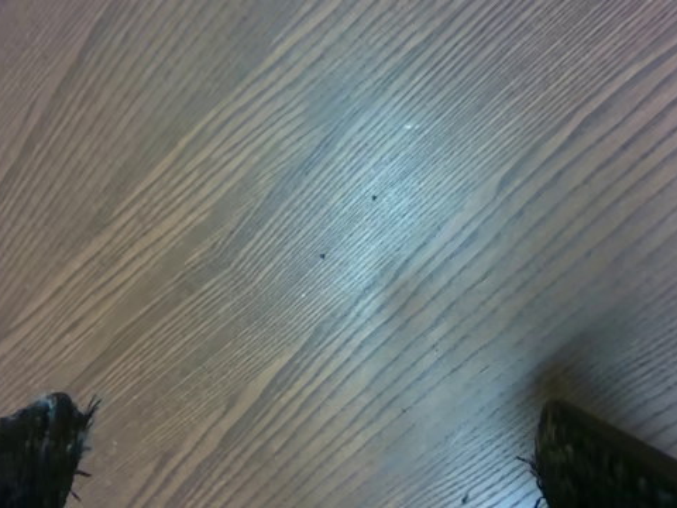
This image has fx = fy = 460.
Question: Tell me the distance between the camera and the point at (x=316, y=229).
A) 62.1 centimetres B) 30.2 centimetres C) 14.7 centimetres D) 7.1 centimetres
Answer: B) 30.2 centimetres

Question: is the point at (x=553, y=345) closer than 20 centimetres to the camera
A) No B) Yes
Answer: A) No

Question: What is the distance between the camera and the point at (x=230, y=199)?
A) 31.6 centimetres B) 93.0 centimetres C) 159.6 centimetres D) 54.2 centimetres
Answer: A) 31.6 centimetres

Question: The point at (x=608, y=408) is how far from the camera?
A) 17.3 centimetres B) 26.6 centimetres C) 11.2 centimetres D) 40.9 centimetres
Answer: B) 26.6 centimetres

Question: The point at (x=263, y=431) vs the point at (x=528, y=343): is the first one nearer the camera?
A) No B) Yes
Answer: A) No

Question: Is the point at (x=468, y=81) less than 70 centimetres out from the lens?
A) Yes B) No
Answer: A) Yes

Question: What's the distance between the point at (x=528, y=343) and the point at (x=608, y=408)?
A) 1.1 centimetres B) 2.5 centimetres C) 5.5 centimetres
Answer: C) 5.5 centimetres

